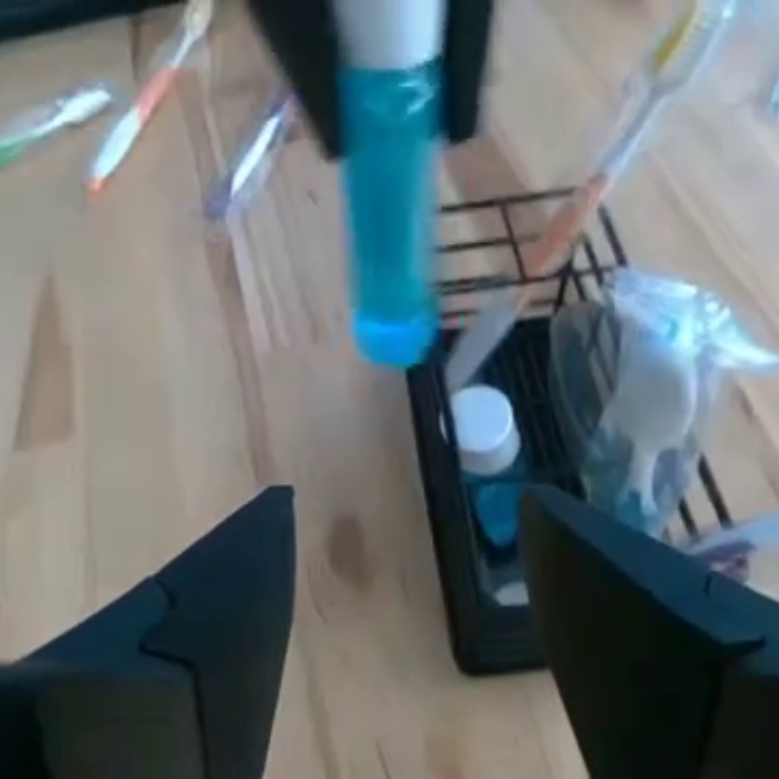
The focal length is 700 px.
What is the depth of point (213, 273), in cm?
38.6
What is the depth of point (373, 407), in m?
0.336
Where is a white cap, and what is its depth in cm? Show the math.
Location: (483, 414)
Edges: (479, 386), (494, 474)
Apparent size = √((494 - 479)² + (474 - 386)²) = 89 px
Physical size ≈ 2.8 cm
Depth = focal length × physical size / apparent size = 700 × 2.8 / 89 = 22.0 cm
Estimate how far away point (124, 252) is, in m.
0.399
